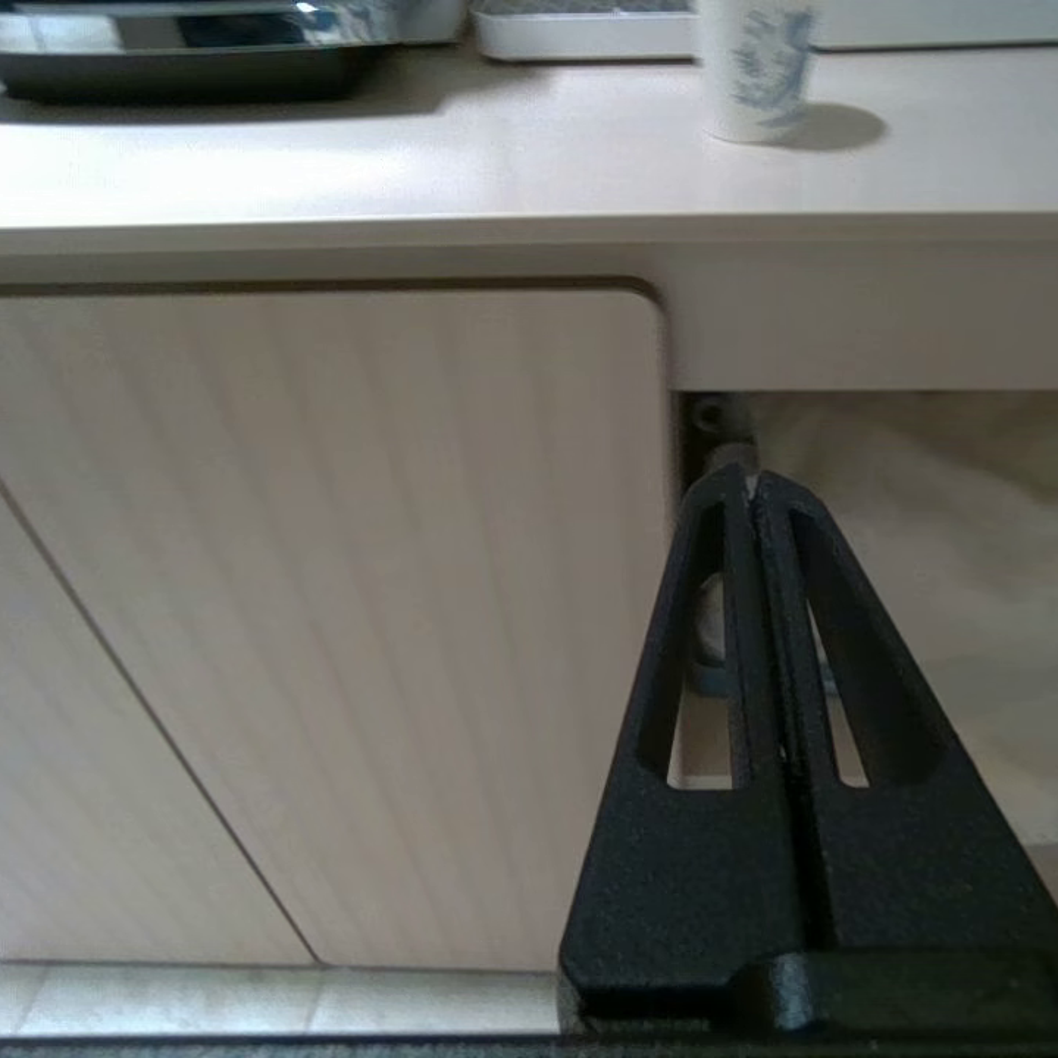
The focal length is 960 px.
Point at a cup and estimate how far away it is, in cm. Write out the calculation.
Pixel: (756, 119)
Opposite edges: (701, 71), (807, 71)
Apparent size = 807 − 701 = 106 px
Actual size ≈ 5.5 cm
Distance = focal length × actual size / apparent size = 960 × 5.5 / 106 = 49.8 cm
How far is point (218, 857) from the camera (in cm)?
89.6
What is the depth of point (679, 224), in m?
0.461
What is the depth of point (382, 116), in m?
0.565
